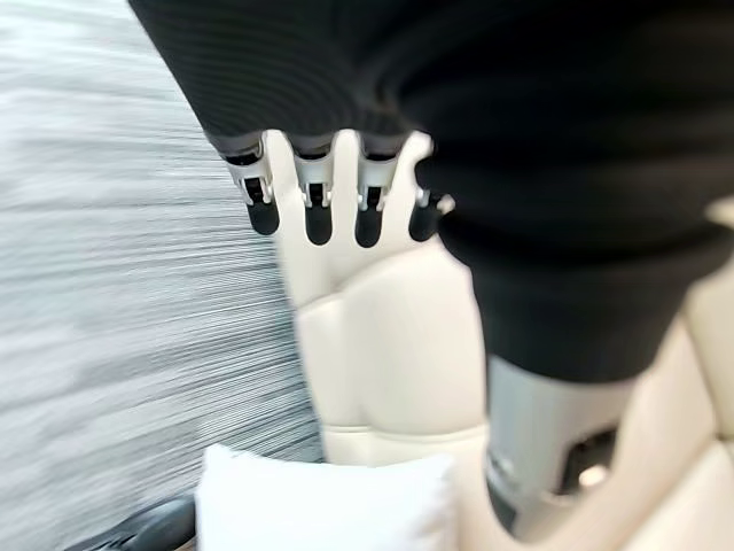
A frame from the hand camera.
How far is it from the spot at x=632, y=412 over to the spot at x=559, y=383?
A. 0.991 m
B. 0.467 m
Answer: B.
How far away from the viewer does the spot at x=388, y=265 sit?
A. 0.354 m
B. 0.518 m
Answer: B.
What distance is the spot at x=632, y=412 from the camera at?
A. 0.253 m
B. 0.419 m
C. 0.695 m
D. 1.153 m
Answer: B.
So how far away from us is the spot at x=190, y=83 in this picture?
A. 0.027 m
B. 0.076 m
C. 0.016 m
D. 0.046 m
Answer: B.
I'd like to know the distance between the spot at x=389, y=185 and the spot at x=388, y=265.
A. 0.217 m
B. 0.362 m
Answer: B.
